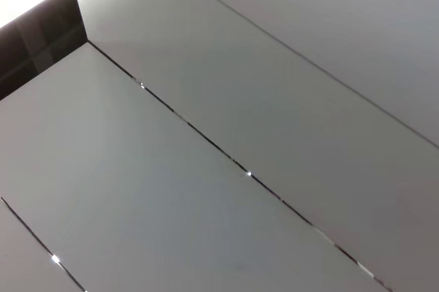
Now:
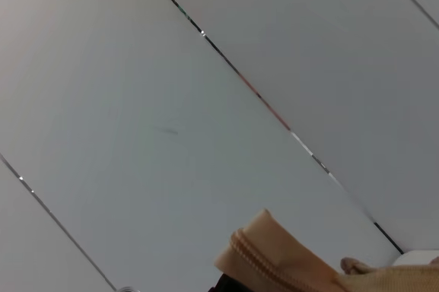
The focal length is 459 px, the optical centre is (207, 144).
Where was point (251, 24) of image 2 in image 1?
[300, 167]
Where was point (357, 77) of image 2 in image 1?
[403, 201]
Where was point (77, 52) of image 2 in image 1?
[159, 208]
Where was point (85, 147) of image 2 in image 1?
[170, 290]
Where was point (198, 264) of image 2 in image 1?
out of view
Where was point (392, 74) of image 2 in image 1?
[433, 194]
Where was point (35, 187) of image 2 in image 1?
out of view
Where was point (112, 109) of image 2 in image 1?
[191, 253]
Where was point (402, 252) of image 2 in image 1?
out of view
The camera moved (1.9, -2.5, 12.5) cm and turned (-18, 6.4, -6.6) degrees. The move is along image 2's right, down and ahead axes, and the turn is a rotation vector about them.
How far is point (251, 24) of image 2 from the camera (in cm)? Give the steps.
Same point in image 1: (300, 167)
Lens distortion: small
Without the rotation = (300, 167) rotated by (18, -6.4, 6.6) degrees = (254, 29)
Parallax in y = 29 - 24 = 5 px, too small to triangulate
Depth ≈ 74.9 cm
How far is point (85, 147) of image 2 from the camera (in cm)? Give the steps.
Same point in image 1: (170, 290)
Lens distortion: small
Without the rotation = (170, 290) rotated by (18, -6.4, 6.6) degrees = (112, 135)
Parallax in x = 112 - 85 = 27 px
Pixels from centre = 112 - 207 = -95 px
Depth = (focal length * move right - pixels from centre * move ahead) / parallax = (459 * 1.9 - (-95) * 12.5) / 27 = (872.1 - (-1187.5)) / 27 = 2059.6 / 27 = 76.3 cm
